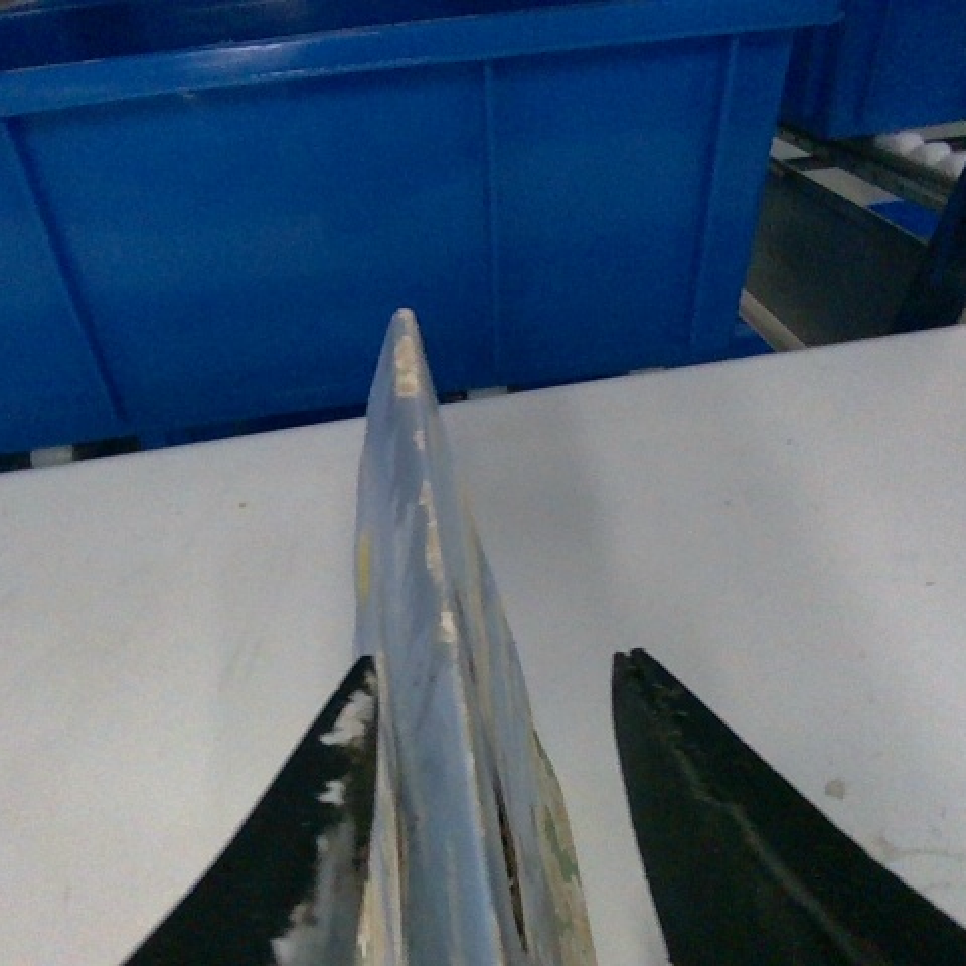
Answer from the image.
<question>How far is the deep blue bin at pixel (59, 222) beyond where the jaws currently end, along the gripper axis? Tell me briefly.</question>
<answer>Approx. 26.1 centimetres.</answer>
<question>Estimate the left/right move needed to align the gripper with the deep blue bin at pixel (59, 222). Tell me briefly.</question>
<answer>Something like 15.6 centimetres to the left.</answer>
